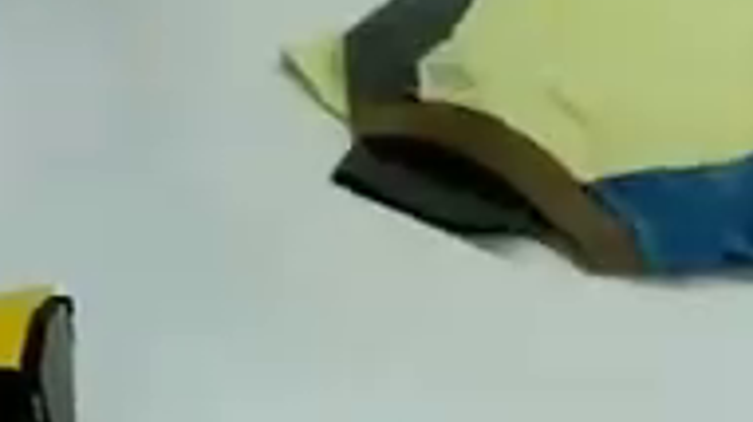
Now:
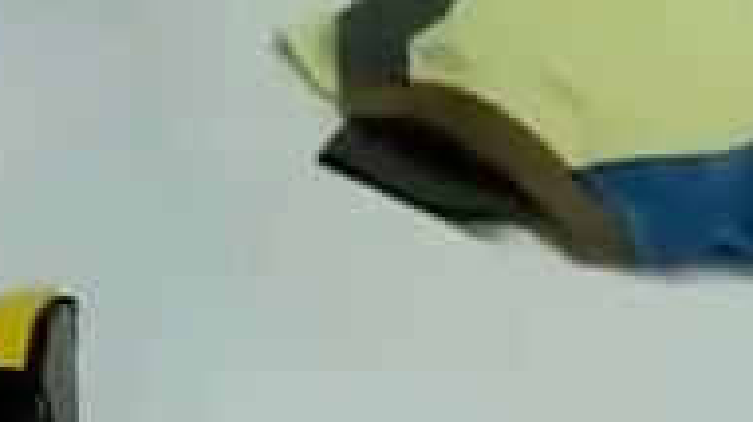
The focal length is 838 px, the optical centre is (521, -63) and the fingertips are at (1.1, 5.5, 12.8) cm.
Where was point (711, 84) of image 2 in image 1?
[713, 95]
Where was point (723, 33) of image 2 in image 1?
[722, 44]
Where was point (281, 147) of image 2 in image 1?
[291, 167]
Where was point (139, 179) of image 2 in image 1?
[149, 201]
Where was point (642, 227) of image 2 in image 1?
[652, 237]
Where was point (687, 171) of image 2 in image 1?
[694, 182]
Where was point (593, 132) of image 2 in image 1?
[599, 145]
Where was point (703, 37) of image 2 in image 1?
[705, 49]
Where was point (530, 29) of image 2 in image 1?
[535, 45]
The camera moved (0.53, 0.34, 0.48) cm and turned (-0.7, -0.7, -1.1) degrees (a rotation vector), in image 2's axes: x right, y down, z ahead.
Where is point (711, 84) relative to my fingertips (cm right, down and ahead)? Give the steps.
In image 1: (713, 95)
Lens distortion: small
Without the rotation = (713, 95) rotated by (0.7, 0.7, 1.1) degrees = (720, 89)
Shift in x = 720 − 711 = 9 px, too small to triangulate
Estimated depth ≈ 35.2 cm
Right of the camera ≈ 8.2 cm
Down from the camera ≈ 6.4 cm
From the fingertips = (right, down, depth) − fingertips = (8.2, 6.4, 35.2) − (1.1, 5.5, 12.8) = (7.1, 0.9, 22.4) cm
Is that point where the fingertips would close? no
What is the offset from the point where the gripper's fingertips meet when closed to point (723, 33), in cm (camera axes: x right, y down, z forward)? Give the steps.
In image 1: (722, 44)
Lens distortion: small
Without the rotation = (722, 44) rotated by (0.7, 0.7, 1.1) degrees = (731, 38)
Shift in x = 731 − 723 = 8 px, too small to triangulate
Estimated depth ≈ 37.9 cm
Right of the camera ≈ 9.3 cm
Down from the camera ≈ 4.5 cm
From the fingertips = (right, down, depth) − fingertips = (9.3, 4.5, 37.9) − (1.1, 5.5, 12.8) = (8.2, -1.0, 25.1) cm
Is that point where the fingertips would close? no
